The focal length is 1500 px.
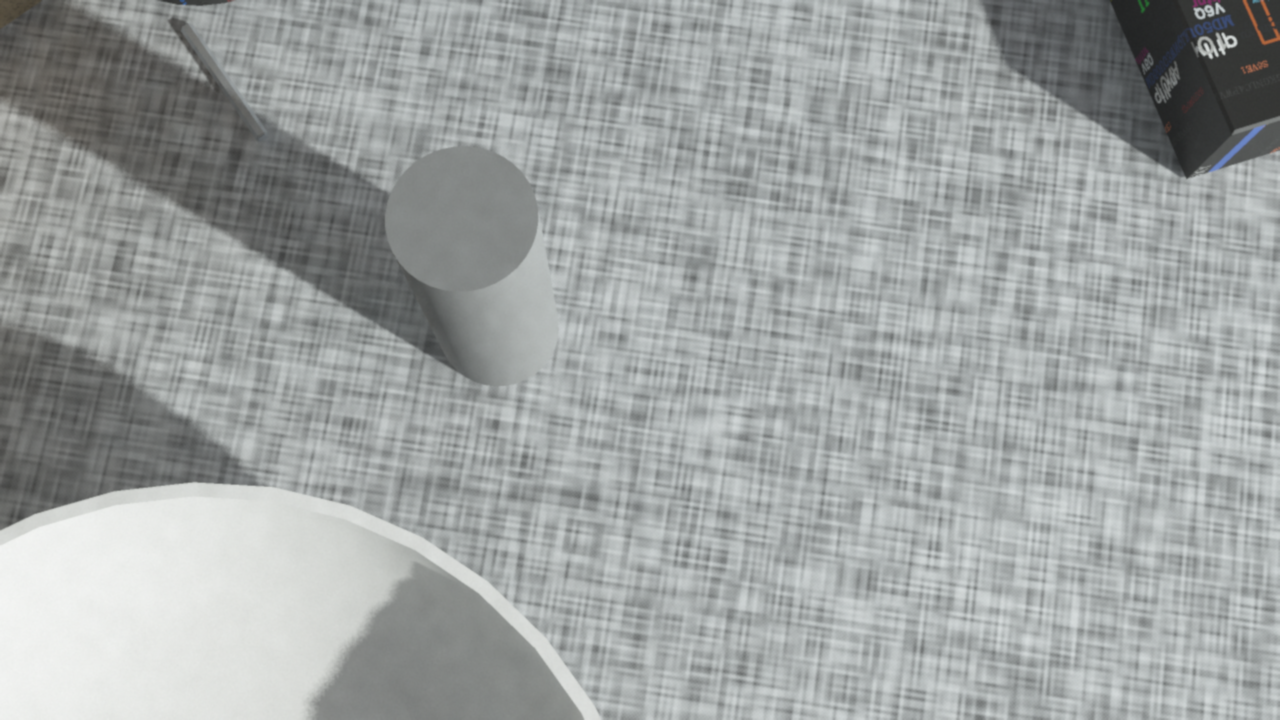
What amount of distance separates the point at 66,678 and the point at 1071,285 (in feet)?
0.87

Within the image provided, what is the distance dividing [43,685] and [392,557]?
91 mm

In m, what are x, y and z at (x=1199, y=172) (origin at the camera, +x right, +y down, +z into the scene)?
(0.145, -0.049, 0.389)

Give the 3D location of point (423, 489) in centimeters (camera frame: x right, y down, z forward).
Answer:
(-5.4, 3.2, 37.3)

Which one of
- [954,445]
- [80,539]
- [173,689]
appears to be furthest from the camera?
[954,445]

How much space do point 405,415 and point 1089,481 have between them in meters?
0.17

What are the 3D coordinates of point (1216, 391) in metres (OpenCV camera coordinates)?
(0.146, 0.008, 0.379)

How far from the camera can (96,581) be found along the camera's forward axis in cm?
33.8

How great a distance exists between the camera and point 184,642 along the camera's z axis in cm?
35.1

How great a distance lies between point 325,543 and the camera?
33.2 cm

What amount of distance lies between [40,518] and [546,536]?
4.61 inches

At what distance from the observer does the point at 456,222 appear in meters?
0.30

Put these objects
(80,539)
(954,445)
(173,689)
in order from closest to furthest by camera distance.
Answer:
(80,539), (173,689), (954,445)

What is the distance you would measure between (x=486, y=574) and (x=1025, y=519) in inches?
5.28

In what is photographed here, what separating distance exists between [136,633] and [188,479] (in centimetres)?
4.2

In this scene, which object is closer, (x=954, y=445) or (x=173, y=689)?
(x=173, y=689)

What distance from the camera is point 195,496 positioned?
0.32 m

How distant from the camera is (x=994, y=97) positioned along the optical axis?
398 millimetres

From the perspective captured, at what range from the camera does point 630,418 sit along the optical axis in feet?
1.24

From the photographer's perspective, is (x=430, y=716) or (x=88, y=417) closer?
(x=430, y=716)

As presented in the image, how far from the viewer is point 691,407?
0.38 m

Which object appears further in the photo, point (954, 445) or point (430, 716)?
point (954, 445)

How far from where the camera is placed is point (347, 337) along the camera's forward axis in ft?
1.25
